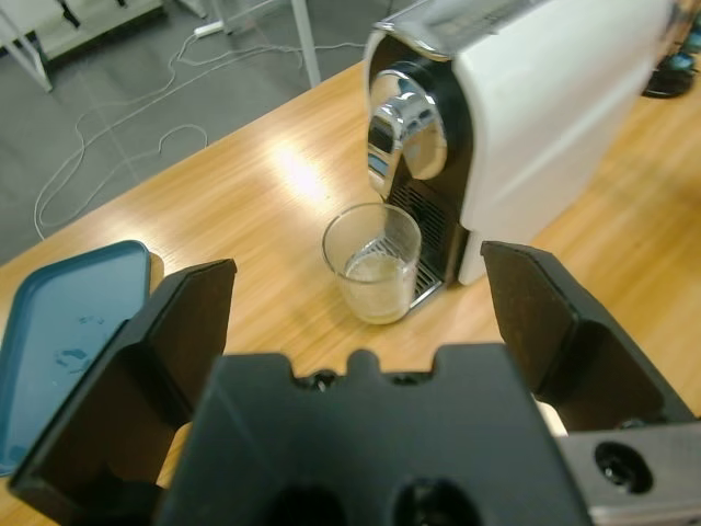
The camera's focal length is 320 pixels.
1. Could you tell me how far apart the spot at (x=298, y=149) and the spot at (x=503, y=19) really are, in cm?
roughly 35.0 cm
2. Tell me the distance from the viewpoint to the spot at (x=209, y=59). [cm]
The depth is 216.4 cm.
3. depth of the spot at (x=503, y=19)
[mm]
Roughly 155 mm from the viewpoint.
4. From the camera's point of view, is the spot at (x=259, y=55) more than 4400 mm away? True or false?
False.
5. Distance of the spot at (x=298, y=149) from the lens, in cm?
I'd say 46.2 cm.
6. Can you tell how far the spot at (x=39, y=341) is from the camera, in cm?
Around 35.3 cm.
